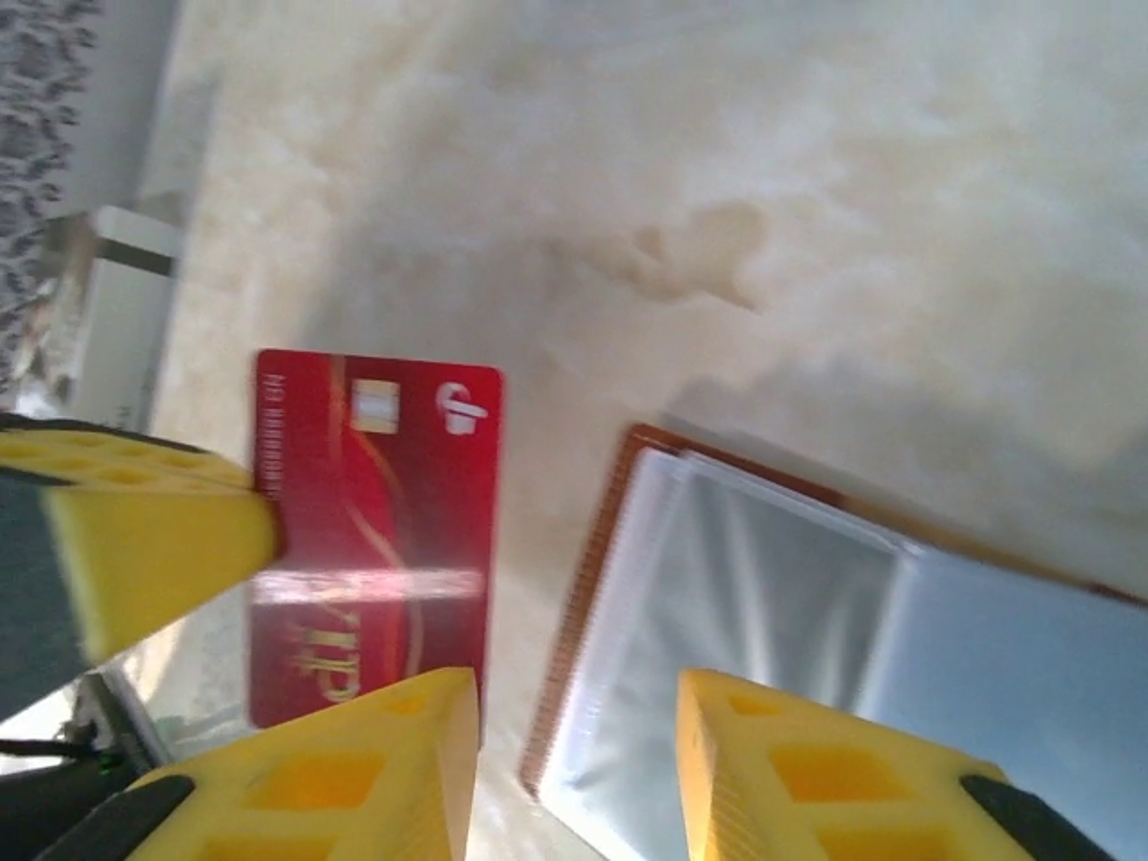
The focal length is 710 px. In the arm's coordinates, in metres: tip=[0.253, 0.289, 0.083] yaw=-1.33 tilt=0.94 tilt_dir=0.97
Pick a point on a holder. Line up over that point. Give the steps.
Holder: pixel (790, 610)
Spot straight below the gripper: (795, 661)
Offset right in the picture: about -0.001 m
Offset up in the picture: about 0.010 m
Picture right, in the arm's axes = (cos(yaw), sin(yaw)) = (cos(-1.33), sin(-1.33)) = (0.238, -0.971)
Picture up, in the arm's axes = (-sin(yaw), cos(yaw)) = (0.971, 0.238)
Move = offset right * picture right + offset up * picture up = -0.001 * (0.238, -0.971) + 0.010 * (0.971, 0.238) = (0.009, 0.003) m
Target = tip + move = (0.253, 0.289) + (0.009, 0.003) = (0.262, 0.292) m
Length of the move = sqrt(0.009^2 + 0.003^2) = 0.009 m
Lined up already (within 0.02 m)? 0.009 < 0.02, so yes
